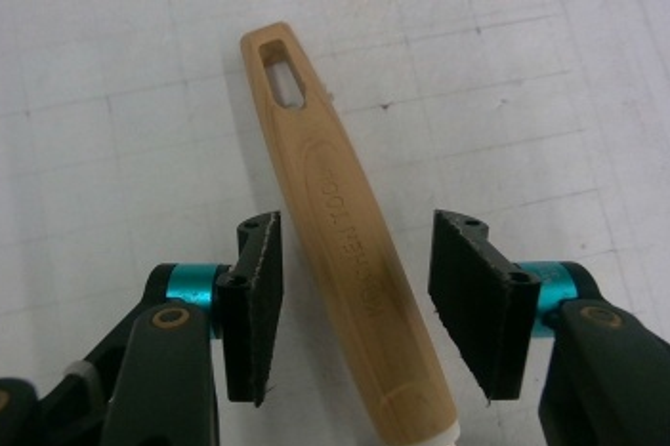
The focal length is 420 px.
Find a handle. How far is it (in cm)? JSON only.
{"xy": [344, 235], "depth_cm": 10.5}
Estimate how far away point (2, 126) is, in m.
0.12
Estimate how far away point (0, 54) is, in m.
0.13
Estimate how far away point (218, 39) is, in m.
0.13
